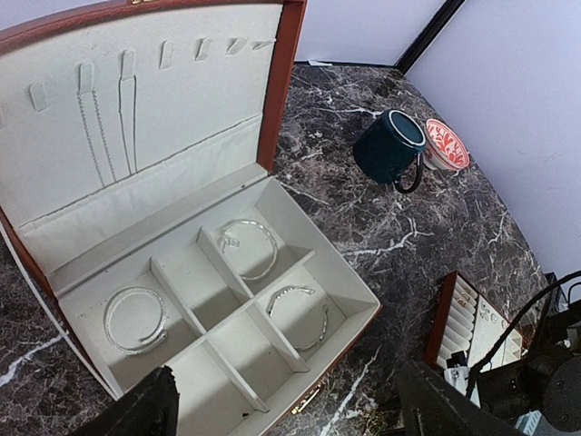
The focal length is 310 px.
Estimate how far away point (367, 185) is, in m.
0.449
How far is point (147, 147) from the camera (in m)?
0.196
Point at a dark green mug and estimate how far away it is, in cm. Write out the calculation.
Position in the image: (392, 144)
Endpoints: (369, 126), (421, 178)
Apparent size = sqrt((421 - 369)^2 + (178 - 126)^2) = 74 px
Actual size: about 10.6 cm
Depth = focal length * actual size / apparent size = 310 * 10.6 / 74 = 44.4 cm
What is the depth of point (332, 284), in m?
0.315
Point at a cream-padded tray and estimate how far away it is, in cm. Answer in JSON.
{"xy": [239, 359], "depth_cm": 26.7}
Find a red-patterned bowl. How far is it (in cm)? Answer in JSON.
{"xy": [448, 145], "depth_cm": 55.7}
